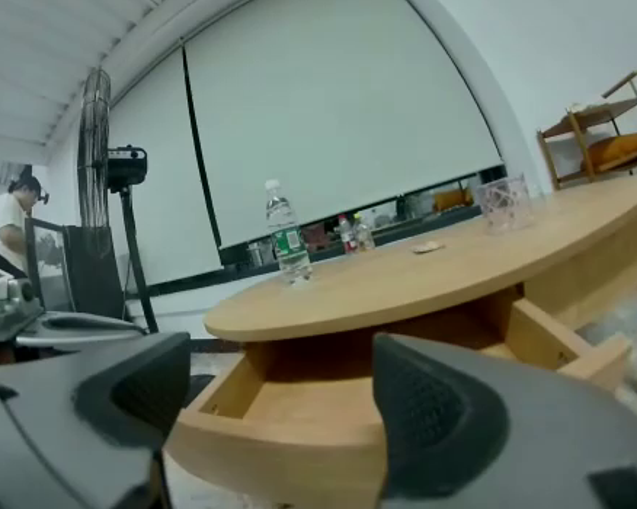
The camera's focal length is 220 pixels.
Point 362,349 appears at a camera distance of 0.34 metres.
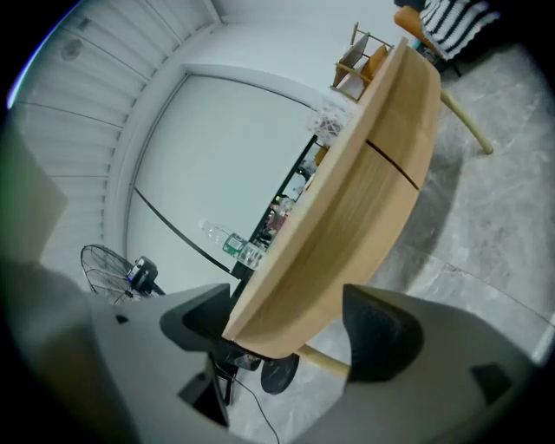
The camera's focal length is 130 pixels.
Point 235,115 appears at a camera distance of 1.06 metres.
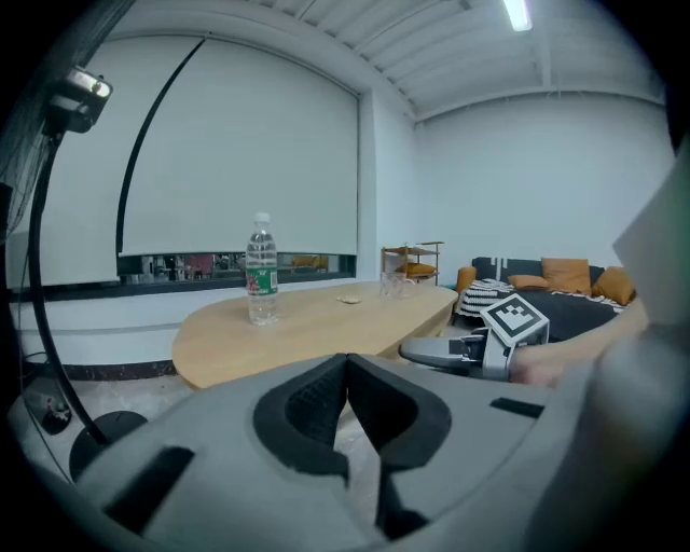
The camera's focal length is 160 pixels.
Point 430,293 appears at a camera distance of 0.64 metres.
